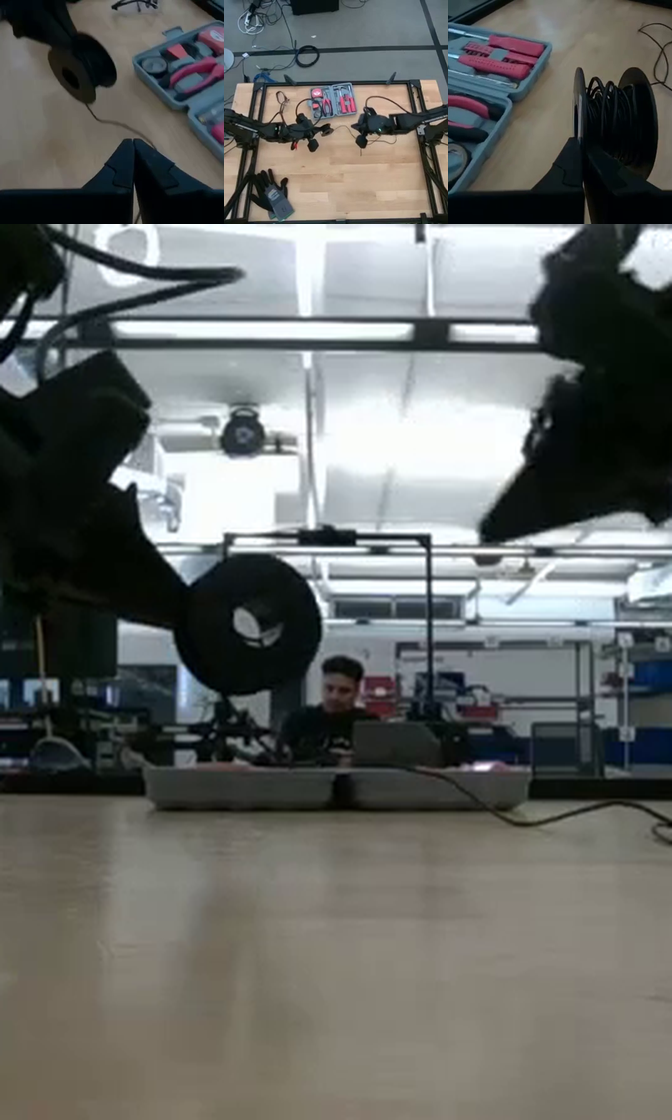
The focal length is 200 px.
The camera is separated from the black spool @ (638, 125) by 0.120 m.
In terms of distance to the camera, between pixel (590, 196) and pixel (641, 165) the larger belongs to pixel (641, 165).
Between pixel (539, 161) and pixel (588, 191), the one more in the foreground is pixel (588, 191).
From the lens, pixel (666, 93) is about 0.282 m away.
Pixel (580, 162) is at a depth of 0.077 m.
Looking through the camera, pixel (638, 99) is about 0.126 m away.
